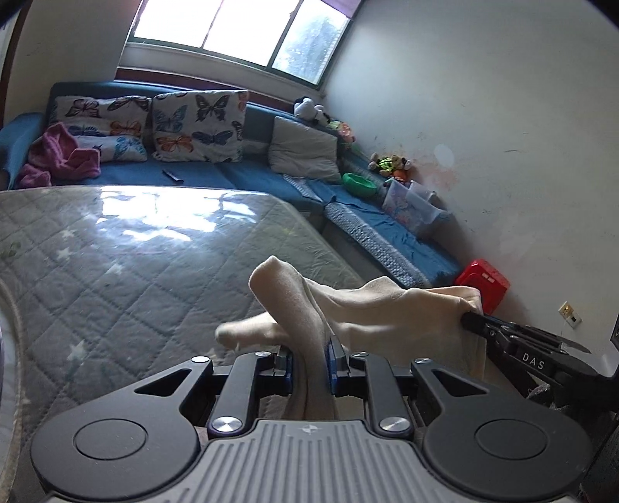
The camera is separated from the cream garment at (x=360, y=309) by 0.22 meters.
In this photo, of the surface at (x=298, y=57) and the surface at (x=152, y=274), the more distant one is the surface at (x=298, y=57).
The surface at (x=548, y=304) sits 1.39 meters from the camera.
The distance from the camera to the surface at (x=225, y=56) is 1.97 meters.
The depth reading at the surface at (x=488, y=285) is 1.44 meters.
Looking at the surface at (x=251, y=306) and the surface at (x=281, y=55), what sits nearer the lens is the surface at (x=251, y=306).
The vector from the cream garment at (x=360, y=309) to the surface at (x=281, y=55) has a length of 2.97 meters.
